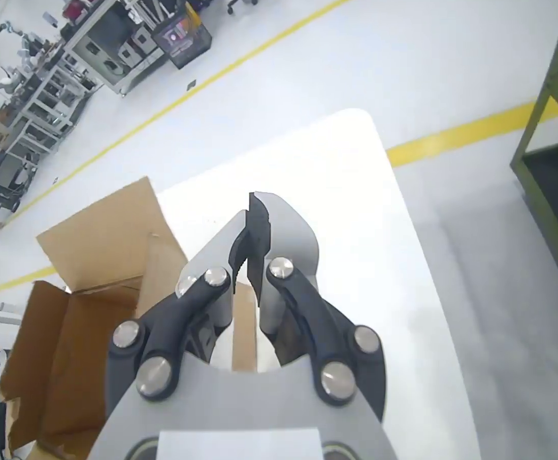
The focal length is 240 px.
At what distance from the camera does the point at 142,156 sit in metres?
2.12

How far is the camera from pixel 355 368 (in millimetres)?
68

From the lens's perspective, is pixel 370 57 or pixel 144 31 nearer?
pixel 370 57

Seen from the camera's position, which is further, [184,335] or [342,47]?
[342,47]

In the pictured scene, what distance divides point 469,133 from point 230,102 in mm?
1566

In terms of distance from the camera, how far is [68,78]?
11.653 ft

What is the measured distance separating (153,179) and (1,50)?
4884 millimetres

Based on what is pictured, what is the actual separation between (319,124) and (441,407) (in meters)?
0.47

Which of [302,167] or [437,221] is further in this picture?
[437,221]

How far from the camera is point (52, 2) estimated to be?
327.1 cm

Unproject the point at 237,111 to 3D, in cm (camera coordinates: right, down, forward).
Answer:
(-31.8, -88.8, 172.5)

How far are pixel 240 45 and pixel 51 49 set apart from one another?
3812 mm

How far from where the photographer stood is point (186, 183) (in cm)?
63.6

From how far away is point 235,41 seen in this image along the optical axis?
2168 millimetres

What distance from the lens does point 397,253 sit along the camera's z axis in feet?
1.14

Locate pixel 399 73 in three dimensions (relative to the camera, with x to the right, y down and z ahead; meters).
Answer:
(0.638, -0.825, 1.243)

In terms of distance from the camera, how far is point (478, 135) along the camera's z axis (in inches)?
38.28
